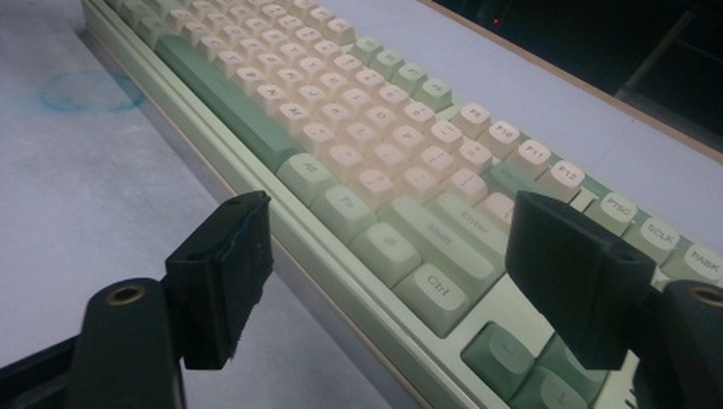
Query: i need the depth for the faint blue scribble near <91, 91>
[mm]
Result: About 201 mm.
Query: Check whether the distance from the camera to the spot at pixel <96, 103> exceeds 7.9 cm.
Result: Yep.
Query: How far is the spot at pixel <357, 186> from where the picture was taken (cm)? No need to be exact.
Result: About 16 cm.
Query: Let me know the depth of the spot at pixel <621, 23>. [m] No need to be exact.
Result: About 1.28 m.
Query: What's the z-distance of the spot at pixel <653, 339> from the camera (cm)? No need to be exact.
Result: About 6 cm.
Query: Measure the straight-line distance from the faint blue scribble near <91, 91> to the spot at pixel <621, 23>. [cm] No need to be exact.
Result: About 162 cm.
